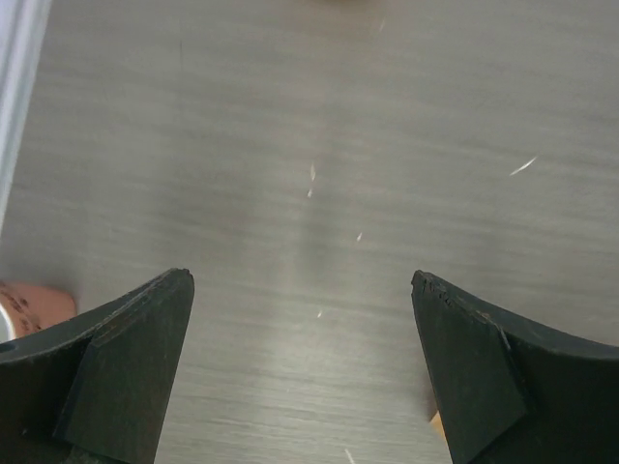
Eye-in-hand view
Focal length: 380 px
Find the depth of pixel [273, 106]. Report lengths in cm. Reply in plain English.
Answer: That's 32.2 centimeters.
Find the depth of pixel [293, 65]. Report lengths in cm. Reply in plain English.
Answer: That's 32.4 centimeters.
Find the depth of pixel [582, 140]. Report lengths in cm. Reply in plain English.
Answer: That's 33.6 centimeters.
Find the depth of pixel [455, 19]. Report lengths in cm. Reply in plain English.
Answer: That's 33.5 centimeters.
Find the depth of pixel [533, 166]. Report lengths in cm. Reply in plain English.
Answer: That's 33.2 centimeters.
